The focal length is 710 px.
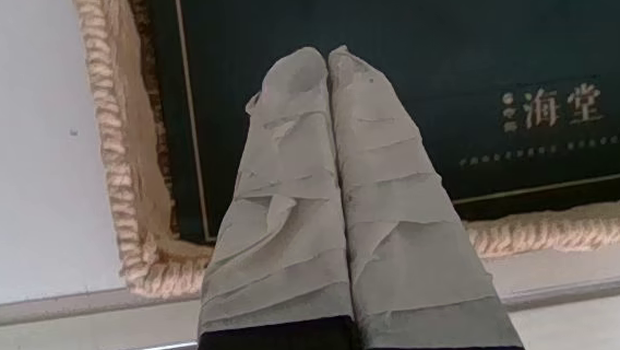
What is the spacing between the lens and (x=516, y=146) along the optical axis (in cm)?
28.7

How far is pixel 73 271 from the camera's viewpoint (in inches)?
11.15

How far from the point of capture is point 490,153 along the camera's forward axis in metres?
0.285

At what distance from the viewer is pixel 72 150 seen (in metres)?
0.283

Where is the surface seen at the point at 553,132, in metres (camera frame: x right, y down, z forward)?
(0.096, -0.017, 0.290)

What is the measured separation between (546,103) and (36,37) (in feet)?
0.677

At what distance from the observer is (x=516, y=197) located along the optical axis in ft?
0.951

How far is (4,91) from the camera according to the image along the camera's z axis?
27.8 cm

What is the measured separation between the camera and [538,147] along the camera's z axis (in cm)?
28.9

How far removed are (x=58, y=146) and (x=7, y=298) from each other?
0.064 meters

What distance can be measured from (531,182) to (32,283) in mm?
202

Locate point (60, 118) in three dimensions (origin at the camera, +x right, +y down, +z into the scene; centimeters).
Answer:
(-10.2, -2.3, 28.2)

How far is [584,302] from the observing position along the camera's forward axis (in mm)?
323

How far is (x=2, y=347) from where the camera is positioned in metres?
0.277

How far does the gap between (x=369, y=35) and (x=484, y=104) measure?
0.176 feet

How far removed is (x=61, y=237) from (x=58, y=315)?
0.101 feet

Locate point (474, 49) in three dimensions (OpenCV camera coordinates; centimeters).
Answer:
(6.3, -4.9, 27.9)

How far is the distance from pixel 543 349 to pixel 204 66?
0.186m
